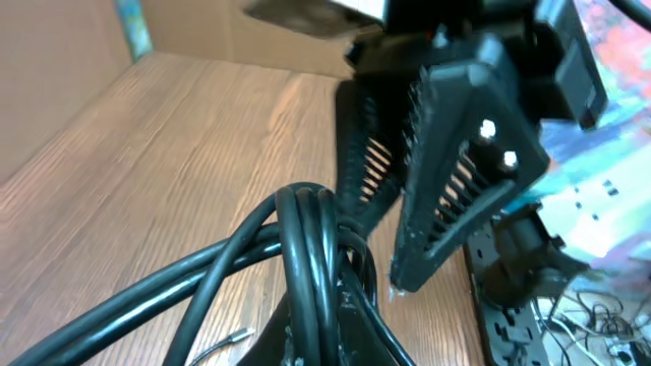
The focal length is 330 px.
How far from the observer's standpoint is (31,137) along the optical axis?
564 millimetres

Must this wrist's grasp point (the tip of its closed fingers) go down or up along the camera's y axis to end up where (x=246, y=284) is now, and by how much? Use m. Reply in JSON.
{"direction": "down", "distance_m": 0.104}

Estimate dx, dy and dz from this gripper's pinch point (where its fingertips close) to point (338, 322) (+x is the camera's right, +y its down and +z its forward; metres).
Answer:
(0.004, -0.001, -0.019)

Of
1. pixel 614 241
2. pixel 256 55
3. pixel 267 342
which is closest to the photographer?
pixel 267 342

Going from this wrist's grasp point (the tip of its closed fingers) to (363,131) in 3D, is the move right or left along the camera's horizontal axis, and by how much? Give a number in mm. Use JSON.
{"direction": "right", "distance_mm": 18}

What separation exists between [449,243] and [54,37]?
2.471 ft

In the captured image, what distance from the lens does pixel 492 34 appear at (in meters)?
0.109

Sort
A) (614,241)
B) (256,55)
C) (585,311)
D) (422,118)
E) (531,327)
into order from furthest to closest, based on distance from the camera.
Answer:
(585,311) > (256,55) > (531,327) > (614,241) > (422,118)

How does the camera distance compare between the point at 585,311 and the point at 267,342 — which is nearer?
the point at 267,342

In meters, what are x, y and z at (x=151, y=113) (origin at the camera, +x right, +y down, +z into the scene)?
(-0.363, -0.146, 0.681)

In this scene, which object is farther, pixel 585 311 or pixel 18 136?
pixel 585 311

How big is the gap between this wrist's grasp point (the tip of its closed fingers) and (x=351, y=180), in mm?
68

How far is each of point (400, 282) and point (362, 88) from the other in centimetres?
8.5

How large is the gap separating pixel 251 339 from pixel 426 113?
0.385 metres

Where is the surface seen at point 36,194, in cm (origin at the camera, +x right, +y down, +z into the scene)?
(-45.8, 1.8, 51.7)

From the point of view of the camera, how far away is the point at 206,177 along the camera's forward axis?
57.8 cm

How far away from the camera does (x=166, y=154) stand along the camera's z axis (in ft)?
1.991

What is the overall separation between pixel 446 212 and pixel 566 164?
1090mm

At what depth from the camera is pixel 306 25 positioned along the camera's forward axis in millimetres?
139

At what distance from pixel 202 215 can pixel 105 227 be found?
5.49 inches

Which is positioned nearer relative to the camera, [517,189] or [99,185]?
[517,189]

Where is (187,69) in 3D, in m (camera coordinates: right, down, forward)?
(-0.343, -0.281, 0.812)

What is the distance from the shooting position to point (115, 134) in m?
0.627

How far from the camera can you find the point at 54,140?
60.0cm

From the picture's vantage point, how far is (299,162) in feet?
2.061

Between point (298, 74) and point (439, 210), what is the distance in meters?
0.779

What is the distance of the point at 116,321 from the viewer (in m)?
0.078
